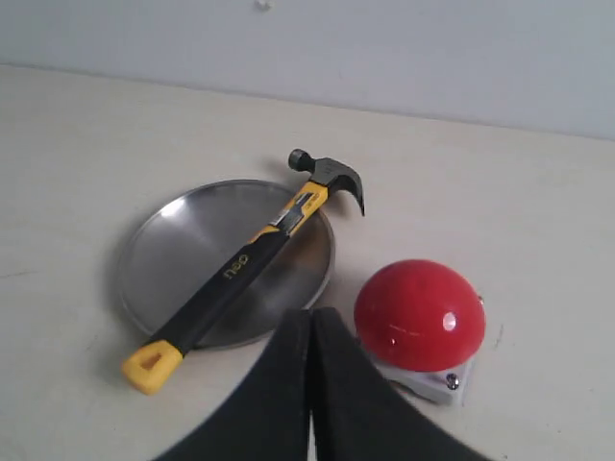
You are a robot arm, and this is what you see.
distance camera the spot at (292, 29)
=> It's roughly 55.8 cm from the lens.
Need to know if the spot at (205, 328) is further from the camera than the spot at (226, 182).
=> No.
Can you tell how far the spot at (409, 15) is from the camera?
=> 49.9 cm from the camera.
Which of these is closer to the viewer: the spot at (564, 152) or the spot at (141, 363)?
=> Pretty sure it's the spot at (141, 363).
Need depth of the spot at (431, 446) from the camera.
=> About 6.3 cm.
